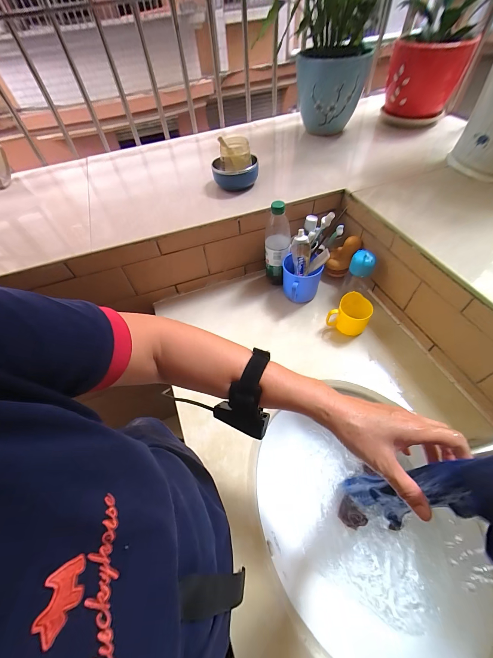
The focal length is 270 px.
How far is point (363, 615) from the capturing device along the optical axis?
44.9cm

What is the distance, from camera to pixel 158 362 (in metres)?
0.305

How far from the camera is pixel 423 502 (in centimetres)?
25.6

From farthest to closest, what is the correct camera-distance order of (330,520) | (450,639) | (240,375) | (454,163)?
(454,163)
(330,520)
(450,639)
(240,375)

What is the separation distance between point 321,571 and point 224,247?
0.705m

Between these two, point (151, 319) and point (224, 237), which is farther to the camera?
point (224, 237)

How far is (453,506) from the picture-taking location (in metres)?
0.236

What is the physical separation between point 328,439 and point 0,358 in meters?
0.620

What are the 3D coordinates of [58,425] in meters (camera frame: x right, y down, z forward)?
(-0.136, 0.070, 0.193)

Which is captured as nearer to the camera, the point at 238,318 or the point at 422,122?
the point at 238,318

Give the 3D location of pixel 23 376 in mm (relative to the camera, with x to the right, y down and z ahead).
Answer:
(-161, 34, 191)

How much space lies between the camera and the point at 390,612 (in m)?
0.448

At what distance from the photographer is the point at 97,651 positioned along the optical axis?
15.9 centimetres

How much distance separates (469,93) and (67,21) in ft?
3.609

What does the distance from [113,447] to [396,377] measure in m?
0.551

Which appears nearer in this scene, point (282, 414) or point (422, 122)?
point (282, 414)

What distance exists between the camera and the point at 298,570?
1.530ft

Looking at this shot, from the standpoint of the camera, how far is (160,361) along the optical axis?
30.4 centimetres

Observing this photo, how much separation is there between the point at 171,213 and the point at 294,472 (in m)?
0.776

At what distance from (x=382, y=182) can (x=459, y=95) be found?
0.454m

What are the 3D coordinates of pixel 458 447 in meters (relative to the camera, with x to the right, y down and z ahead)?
(0.214, 0.120, 0.268)

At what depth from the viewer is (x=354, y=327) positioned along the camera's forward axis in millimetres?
598

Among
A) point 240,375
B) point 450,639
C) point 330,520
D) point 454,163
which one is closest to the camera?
point 240,375
